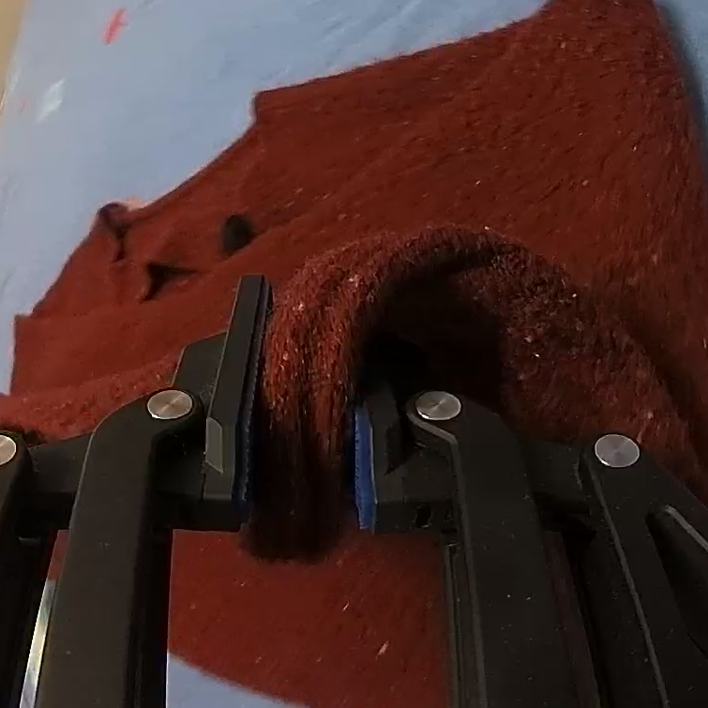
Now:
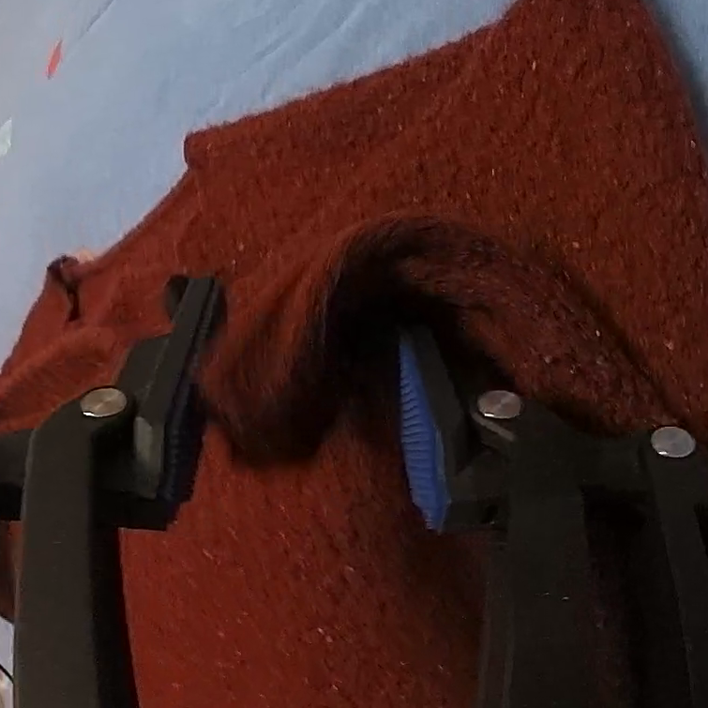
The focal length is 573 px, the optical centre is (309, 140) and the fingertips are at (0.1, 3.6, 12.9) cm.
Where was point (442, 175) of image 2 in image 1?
[485, 131]
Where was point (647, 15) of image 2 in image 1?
[655, 14]
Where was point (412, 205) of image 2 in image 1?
[458, 155]
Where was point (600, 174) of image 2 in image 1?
[608, 127]
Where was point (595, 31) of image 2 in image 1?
[612, 21]
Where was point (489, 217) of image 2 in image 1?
[520, 164]
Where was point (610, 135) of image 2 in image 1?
[617, 98]
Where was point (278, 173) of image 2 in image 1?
[340, 127]
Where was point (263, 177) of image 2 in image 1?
[326, 131]
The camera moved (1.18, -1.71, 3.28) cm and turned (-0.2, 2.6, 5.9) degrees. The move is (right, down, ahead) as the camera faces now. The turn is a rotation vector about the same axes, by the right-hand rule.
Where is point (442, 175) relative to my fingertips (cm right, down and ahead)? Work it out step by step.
Match in image 1: (485, 131)
Lens distortion: small
Corrected for the turn = (485, 131) rotated by (0.2, -2.6, -5.9) degrees = (455, 113)
Shift in y = 113 - 175 = -62 px
Pixels from centre = 113 - 140 = -27 px
Depth = (focal length × move down - pixels from centre × move ahead) / shift = (573 × (-1.71) - (-27) × 3.28) / (-62) = (-979.83 - (-88.56)) / (-62) = -891.27 / (-62) = 14.4 cm
Right of the camera = (x - centre x) × depth / focal length = (442 - 309) × 14.4 / 573 = 3.3 cm
Down from the camera = (y - centre y) × depth / focal length = (175 - 140) × 14.4 / 573 = 0.9 cm
Offset = (right, down, depth) - fingertips = (3.3, 0.9, 14.4) - (0.1, 3.6, 12.9) = (3.2, -2.7, 1.5) cm
Between the fingers? no
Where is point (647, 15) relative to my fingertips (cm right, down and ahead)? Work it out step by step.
Match in image 1: (655, 14)
Lens distortion: too large to triangulate
Depth ≈ 11.9 cm
Right of the camera ≈ 8.2 cm
Down from the camera ≈ -3.0 cm
Offset = (right, down, depth) - fingertips = (8.2, -3.0, 11.9) - (0.1, 3.6, 12.9) = (8.1, -6.6, -1.0) cm
Between the fingers? no
